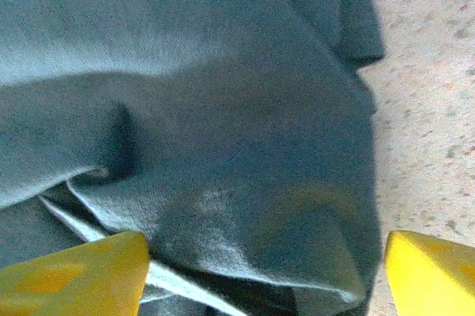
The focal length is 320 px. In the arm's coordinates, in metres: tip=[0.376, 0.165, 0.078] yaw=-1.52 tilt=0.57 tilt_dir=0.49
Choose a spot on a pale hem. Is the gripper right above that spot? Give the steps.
Pale hem: at (179, 282)
Where the gripper would land: (266, 246)
Offset right in the image ≈ -0.026 m
Offset up in the image ≈ -0.012 m
Image right, in the arm's axes = (cos(yaw), sin(yaw)) = (cos(-1.52), sin(-1.52)) = (0.051, -0.999)
Image up, in the arm's axes = (-sin(yaw), cos(yaw)) = (0.999, 0.051)
Move = offset right · image right + offset up · image up = -0.026 · (0.051, -0.999) + (-0.012) · (0.999, 0.051) = (-0.013, 0.025) m
New position = tip + move = (0.376, 0.165) + (-0.013, 0.025) = (0.363, 0.190) m
Length of the move = √((-0.013)² + 0.025²) = 0.028 m
Lined up (within 0.02 m)? 0.028 ≥ 0.02, so no
